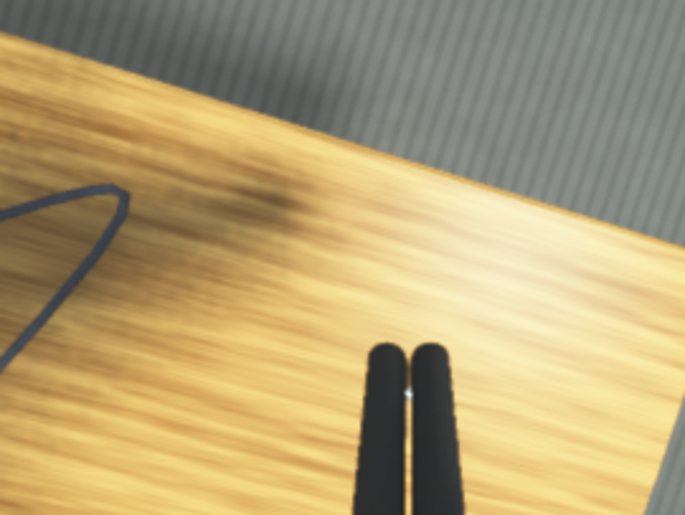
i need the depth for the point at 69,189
about 23.3 centimetres
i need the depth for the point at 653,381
about 24.3 centimetres
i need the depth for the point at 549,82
about 106.2 centimetres
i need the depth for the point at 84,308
about 24.2 centimetres
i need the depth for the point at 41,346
about 24.6 centimetres
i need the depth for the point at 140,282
about 24.0 centimetres
